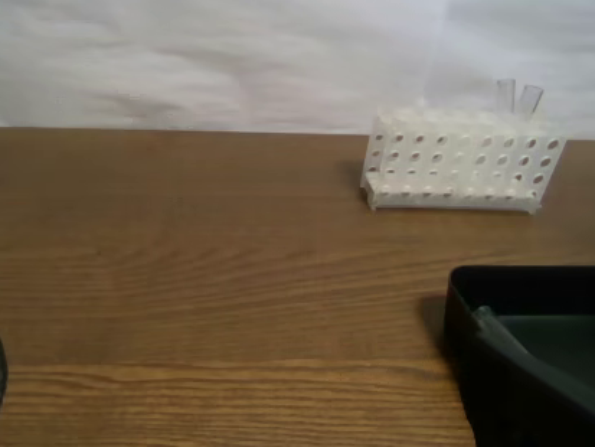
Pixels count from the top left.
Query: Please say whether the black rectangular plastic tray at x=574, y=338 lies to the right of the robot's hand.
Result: Yep.
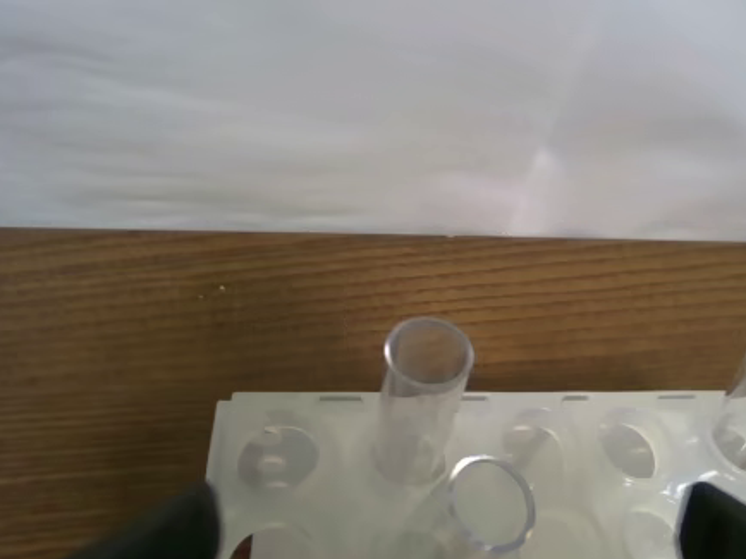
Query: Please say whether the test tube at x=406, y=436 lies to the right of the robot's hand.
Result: Nope.
